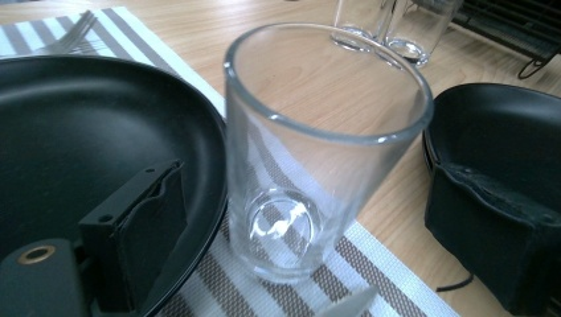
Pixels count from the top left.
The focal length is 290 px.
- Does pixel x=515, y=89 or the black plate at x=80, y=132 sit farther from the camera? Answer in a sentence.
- Checking pixel x=515, y=89 against the black plate at x=80, y=132, the farther from the camera turns out to be pixel x=515, y=89.
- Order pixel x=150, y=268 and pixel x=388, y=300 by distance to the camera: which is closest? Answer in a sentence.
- Of pixel x=150, y=268 and pixel x=388, y=300, the one in front from the camera's view is pixel x=150, y=268.
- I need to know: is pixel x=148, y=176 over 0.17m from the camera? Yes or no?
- No
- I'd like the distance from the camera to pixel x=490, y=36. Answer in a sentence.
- From where the picture was taken, pixel x=490, y=36 is about 0.349m away.
